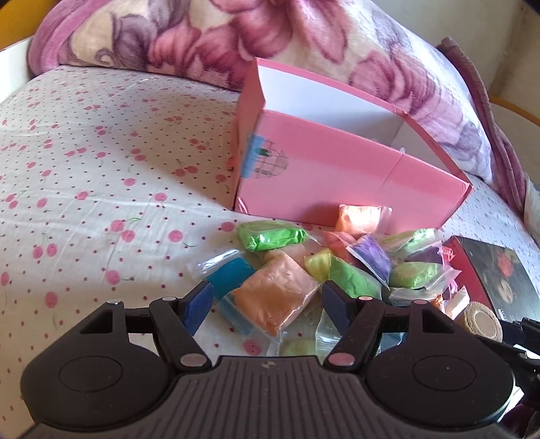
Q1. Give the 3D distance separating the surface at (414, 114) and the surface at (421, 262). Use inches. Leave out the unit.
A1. 17.6

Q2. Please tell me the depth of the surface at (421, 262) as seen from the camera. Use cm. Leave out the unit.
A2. 20.0

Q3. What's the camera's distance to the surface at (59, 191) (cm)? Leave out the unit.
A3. 18.6

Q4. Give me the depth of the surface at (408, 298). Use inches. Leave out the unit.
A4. 6.4

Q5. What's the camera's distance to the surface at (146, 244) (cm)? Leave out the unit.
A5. 18.5

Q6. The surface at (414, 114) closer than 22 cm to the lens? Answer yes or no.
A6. no

